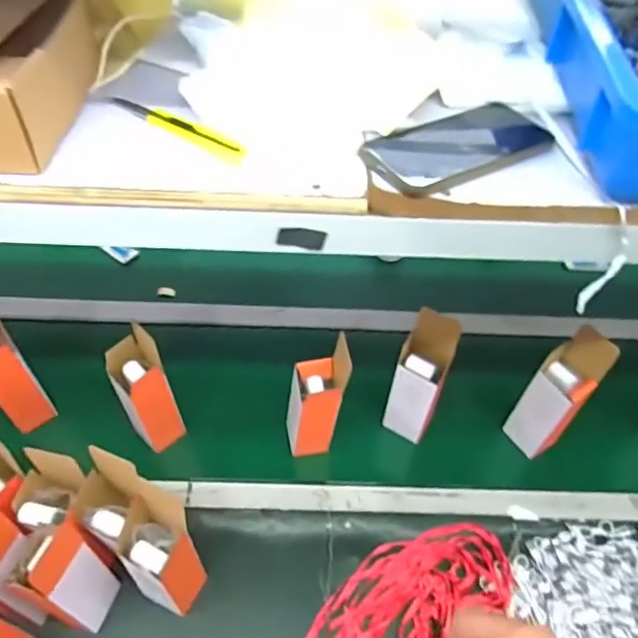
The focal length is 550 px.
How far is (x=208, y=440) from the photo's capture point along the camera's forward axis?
125.5 cm

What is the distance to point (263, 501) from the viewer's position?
828mm

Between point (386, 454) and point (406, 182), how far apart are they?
62.7 centimetres

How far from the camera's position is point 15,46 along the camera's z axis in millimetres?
402

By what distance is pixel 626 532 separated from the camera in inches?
31.33

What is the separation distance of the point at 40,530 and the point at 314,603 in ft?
1.203

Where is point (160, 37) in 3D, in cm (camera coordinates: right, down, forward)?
(-15.4, -27.4, 53.6)

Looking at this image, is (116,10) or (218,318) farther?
(218,318)

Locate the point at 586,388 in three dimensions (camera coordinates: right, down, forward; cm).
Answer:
(36.7, 9.6, 75.7)

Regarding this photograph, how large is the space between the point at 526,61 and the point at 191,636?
0.779m

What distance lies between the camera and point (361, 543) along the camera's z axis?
31.27 inches

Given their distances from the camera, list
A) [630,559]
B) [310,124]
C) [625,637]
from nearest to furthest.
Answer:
[310,124], [625,637], [630,559]

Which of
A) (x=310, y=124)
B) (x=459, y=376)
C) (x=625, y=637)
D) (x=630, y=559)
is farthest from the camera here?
(x=459, y=376)

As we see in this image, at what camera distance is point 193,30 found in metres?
0.481

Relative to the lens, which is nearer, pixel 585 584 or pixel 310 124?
pixel 310 124

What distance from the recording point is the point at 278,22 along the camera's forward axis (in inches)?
19.45

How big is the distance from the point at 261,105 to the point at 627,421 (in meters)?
0.807

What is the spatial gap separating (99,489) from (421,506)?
1.502 feet

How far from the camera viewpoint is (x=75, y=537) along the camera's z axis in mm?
600

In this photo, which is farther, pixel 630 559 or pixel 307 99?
pixel 630 559

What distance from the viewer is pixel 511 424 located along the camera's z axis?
0.880 m

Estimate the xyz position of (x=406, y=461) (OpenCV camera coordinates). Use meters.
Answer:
(0.152, 0.248, 0.959)

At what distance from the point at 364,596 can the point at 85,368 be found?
60.1 cm
